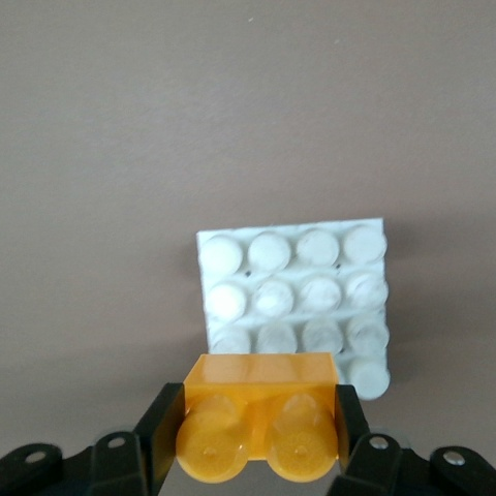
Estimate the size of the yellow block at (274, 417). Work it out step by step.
Real size ≈ 5.2 cm
Edges: (185, 418), (332, 417)
Size in the image = √((332 − 185)² + (418 − 417)²) = 147 px
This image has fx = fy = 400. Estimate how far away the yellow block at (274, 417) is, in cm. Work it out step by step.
Depth = focal length × real size / size in the image = 400 × 5.2 / 147 = 14.1 cm
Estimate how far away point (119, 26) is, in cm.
25.2
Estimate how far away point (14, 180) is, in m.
0.264
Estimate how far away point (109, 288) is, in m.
0.280
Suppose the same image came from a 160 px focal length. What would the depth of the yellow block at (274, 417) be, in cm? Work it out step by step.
Depth = focal length × real size / size in the image = 160 × 5.2 / 147 = 5.7 cm
